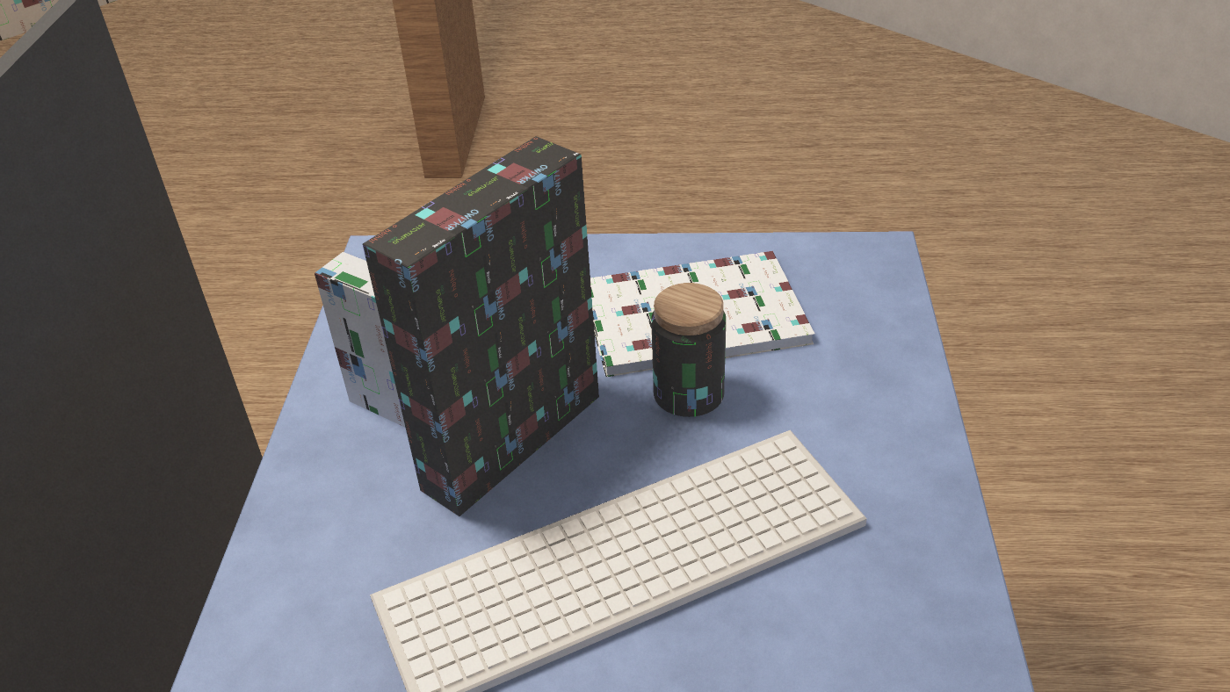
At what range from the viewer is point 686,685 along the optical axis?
3.007 feet

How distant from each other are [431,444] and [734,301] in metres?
0.418

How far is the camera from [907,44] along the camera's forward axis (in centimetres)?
368.1

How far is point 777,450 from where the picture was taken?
3.570ft

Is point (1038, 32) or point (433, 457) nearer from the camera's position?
point (433, 457)

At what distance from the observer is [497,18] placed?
13.026 feet

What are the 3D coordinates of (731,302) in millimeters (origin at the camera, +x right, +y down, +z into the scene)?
(132, -49, 1268)

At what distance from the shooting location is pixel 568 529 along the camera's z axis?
1.025 m

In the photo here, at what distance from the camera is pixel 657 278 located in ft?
4.291

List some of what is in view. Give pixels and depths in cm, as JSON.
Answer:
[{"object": "keyboard", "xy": [611, 567], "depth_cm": 99.0}, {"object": "book", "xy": [741, 288], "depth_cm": 128.7}]

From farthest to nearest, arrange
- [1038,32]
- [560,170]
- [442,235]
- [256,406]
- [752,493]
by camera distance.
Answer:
1. [1038,32]
2. [256,406]
3. [752,493]
4. [560,170]
5. [442,235]

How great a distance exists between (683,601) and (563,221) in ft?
1.155

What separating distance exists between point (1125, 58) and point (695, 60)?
1.290 meters

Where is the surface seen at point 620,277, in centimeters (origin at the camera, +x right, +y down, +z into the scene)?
(0.7, -8.0, 131.2)

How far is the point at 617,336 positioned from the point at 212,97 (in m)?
2.827

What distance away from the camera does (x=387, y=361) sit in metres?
1.102

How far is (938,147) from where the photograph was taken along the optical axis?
3189mm

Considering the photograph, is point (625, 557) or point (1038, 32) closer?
point (625, 557)
